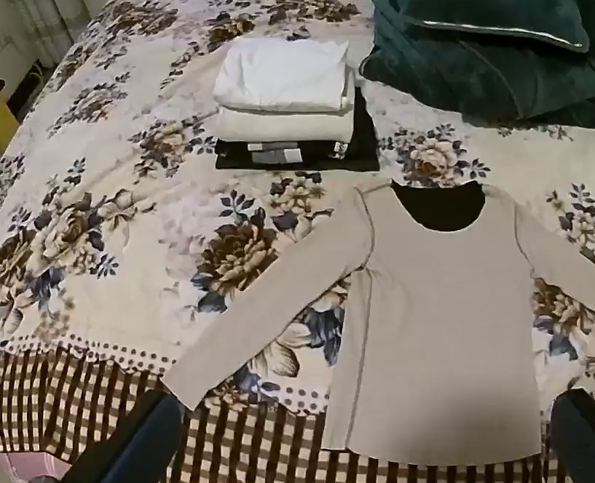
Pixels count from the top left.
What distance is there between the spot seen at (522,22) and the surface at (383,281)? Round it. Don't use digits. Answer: twenty-three inches
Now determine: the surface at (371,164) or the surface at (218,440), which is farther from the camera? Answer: the surface at (371,164)
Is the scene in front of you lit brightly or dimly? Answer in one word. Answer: Dimly
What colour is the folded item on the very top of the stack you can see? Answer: White
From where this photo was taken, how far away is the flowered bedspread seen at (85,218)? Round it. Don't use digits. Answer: thirty-four inches
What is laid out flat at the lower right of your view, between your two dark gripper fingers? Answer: A long-sleeved shirt
